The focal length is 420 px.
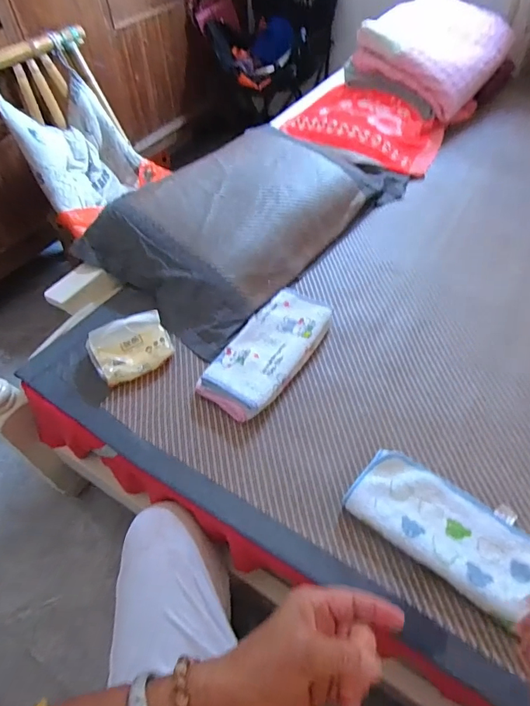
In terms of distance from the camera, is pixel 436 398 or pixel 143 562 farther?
pixel 436 398

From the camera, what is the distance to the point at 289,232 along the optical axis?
32.80 inches

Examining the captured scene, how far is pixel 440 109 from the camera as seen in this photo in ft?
3.96

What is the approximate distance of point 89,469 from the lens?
83.2cm

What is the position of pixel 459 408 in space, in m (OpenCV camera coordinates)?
(0.319, 0.092, 0.686)

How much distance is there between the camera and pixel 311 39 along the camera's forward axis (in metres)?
1.88

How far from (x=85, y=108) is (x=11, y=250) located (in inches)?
20.39

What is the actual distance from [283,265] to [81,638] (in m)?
0.85

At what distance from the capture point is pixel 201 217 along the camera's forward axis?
81.0cm

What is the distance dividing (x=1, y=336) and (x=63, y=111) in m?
0.76

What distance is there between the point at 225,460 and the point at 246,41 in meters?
2.09

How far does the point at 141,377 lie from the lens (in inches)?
28.07

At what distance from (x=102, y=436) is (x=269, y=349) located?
299 millimetres

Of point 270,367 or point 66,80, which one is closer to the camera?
point 270,367

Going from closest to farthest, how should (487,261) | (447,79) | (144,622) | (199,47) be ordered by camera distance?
(144,622) → (487,261) → (447,79) → (199,47)

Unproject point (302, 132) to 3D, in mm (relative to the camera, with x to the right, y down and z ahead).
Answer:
(105, -618, 1169)

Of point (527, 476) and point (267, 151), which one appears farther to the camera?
point (267, 151)

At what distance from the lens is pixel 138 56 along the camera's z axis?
1590mm

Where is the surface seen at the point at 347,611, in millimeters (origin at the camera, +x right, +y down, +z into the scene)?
(64, 202, 327)

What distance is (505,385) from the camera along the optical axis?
70.9cm

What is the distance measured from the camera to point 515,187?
1.07 meters

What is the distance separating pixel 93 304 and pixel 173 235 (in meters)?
0.21

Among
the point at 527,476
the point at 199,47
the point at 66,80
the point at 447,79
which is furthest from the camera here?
the point at 199,47
